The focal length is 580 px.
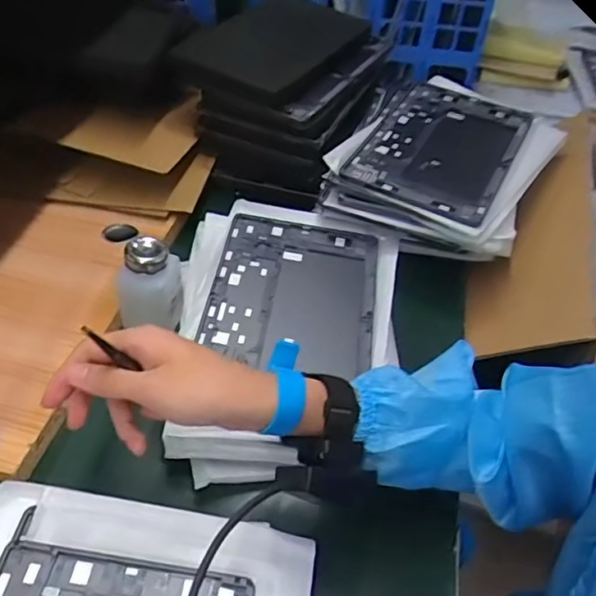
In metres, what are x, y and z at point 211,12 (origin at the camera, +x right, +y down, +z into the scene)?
(-0.128, -0.421, 0.855)

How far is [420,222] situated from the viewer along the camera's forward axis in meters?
0.62

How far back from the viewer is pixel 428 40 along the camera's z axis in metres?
0.85

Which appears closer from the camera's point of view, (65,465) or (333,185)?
(65,465)

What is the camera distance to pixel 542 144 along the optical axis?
726 mm

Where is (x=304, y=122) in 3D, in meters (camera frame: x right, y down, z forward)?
(0.008, -0.197, 0.653)

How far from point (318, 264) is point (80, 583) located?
0.38 meters

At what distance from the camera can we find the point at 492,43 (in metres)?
0.93

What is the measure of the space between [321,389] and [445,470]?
11.8 centimetres

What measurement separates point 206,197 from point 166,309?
0.21m

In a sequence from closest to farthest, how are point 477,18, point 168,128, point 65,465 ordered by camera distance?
point 65,465, point 168,128, point 477,18

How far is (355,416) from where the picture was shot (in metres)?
0.41

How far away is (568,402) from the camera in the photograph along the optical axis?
38.1cm

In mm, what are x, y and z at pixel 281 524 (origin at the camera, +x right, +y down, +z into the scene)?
(-12, 168, 430)

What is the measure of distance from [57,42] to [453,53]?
2.687 ft

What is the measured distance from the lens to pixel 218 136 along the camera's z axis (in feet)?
2.32

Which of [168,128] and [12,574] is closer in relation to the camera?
[12,574]

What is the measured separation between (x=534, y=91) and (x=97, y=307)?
763 mm

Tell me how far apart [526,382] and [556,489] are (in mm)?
86

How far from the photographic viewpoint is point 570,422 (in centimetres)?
37.8

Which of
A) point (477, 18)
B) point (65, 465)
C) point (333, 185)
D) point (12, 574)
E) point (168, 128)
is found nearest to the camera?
point (12, 574)

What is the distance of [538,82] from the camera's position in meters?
0.94

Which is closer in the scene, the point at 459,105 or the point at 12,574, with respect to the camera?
the point at 12,574
